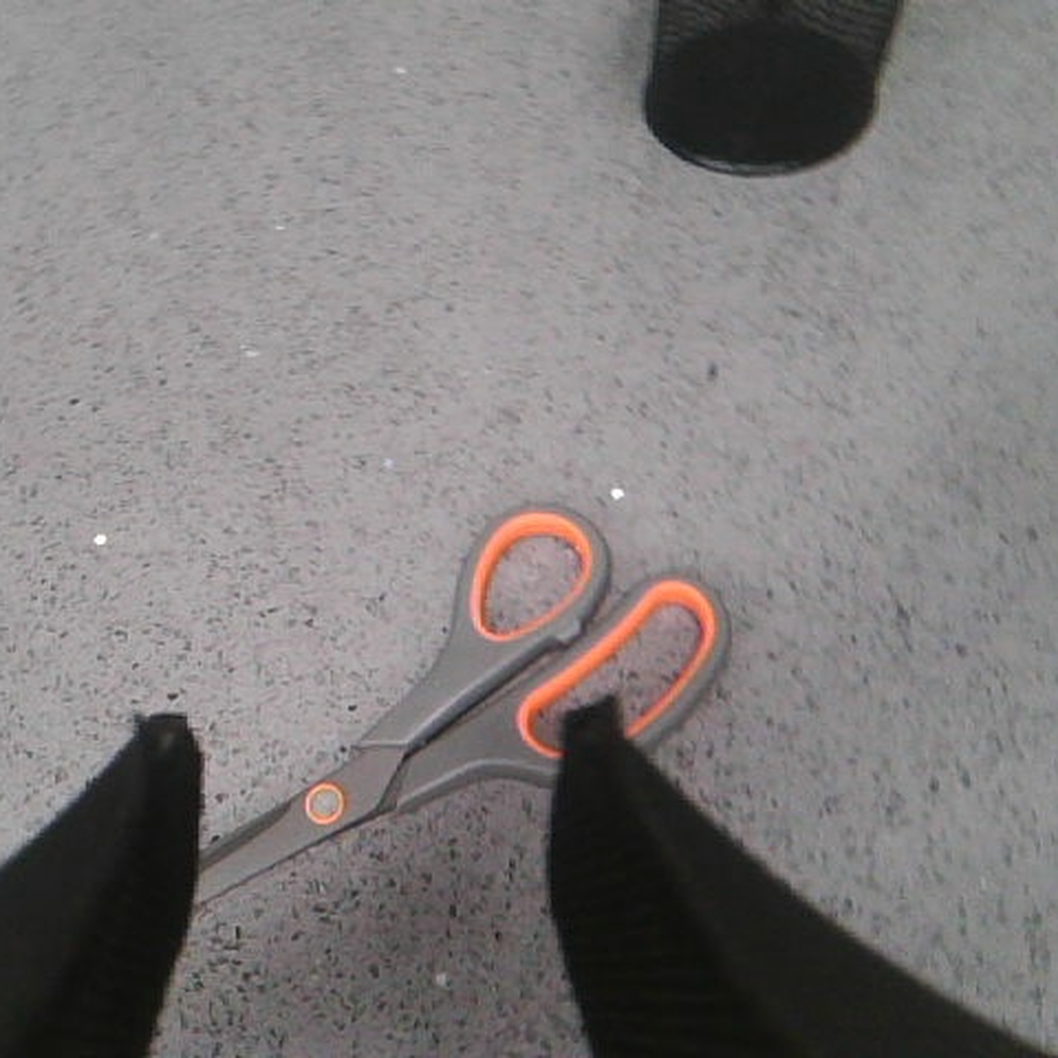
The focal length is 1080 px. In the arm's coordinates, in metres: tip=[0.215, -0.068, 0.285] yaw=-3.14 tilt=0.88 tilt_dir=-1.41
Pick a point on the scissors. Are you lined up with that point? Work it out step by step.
Scissors: pixel (459, 728)
Spot straight below the gripper: (484, 965)
Error right in the image ≈ -0.004 m
Error up in the image ≈ 0.057 m
Image right, in the arm's axes = (cos(yaw), sin(yaw)) = (cos(-3.14), sin(-3.14)) = (-1.000, -0.002)
Image up, in the arm's axes = (-sin(yaw), cos(yaw)) = (0.002, -1.000)
Move = error right · image right + error up · image up = -0.004 · (-1.000, -0.002) + 0.057 · (0.002, -1.000) = (0.004, -0.057) m
Goal = tip + move = (0.215, -0.068) + (0.004, -0.057) = (0.219, -0.125) m
Length of the move = √(0.004² + (-0.057)²) = 0.057 m
Lined up (within 0.02 m)? 0.057 ≥ 0.02, so no
